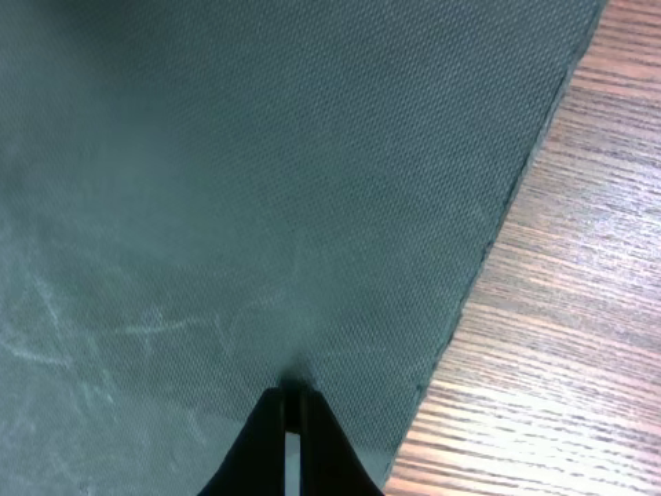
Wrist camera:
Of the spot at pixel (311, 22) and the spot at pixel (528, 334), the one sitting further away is the spot at pixel (528, 334).
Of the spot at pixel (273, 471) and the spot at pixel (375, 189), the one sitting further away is the spot at pixel (375, 189).
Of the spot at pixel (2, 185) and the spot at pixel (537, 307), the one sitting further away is the spot at pixel (537, 307).
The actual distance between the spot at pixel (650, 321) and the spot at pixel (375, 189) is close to 15.2 cm.
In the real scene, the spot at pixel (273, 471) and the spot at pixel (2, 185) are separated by 8.1 cm, point to point.
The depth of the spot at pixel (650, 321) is 18.0 cm.
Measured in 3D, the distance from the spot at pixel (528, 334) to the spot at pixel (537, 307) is 1.1 cm.
